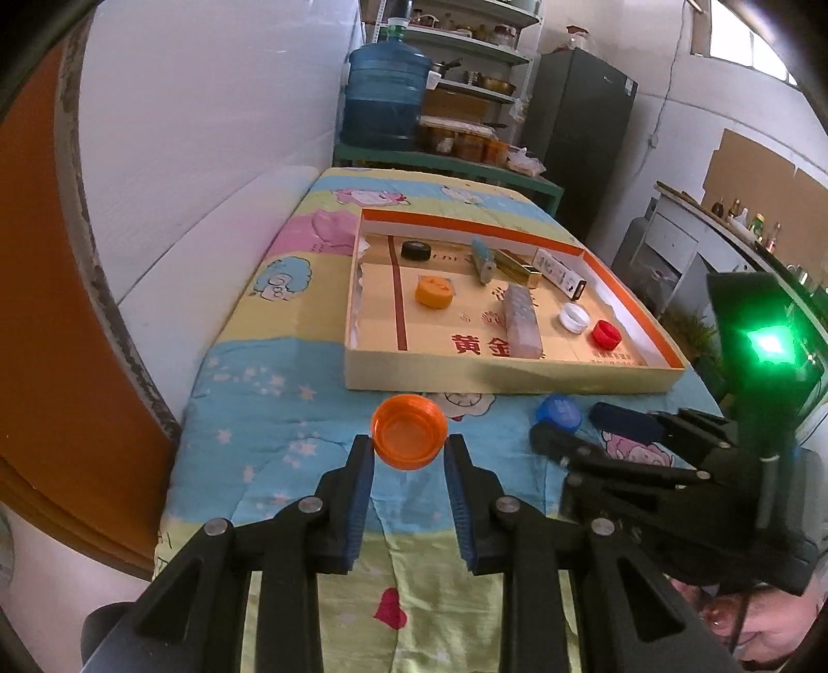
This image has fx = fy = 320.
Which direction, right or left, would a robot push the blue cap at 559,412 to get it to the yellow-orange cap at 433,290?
left
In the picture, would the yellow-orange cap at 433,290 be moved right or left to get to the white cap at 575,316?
right
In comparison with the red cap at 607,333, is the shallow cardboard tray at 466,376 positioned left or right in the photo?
left
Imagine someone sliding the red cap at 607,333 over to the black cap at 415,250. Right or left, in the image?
left
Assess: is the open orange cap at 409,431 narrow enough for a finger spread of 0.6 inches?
no
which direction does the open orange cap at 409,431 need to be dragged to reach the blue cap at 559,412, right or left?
right
